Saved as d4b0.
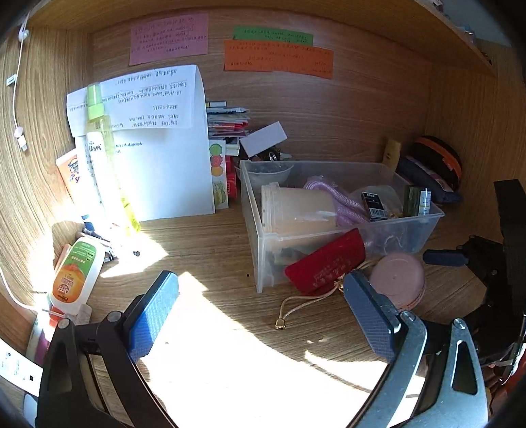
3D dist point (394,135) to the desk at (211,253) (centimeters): 50.1
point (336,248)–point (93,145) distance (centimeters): 28.7
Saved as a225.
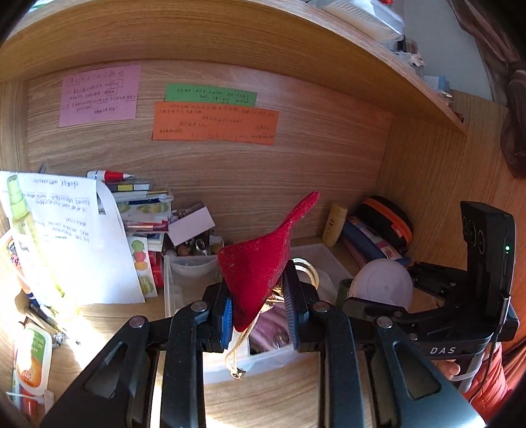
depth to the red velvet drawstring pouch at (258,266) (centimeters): 8.7
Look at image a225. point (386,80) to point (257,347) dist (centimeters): 34.0
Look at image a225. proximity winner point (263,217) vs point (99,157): point (99,157)
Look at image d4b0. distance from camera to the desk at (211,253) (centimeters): 24.8
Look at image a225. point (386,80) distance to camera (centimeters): 17.4
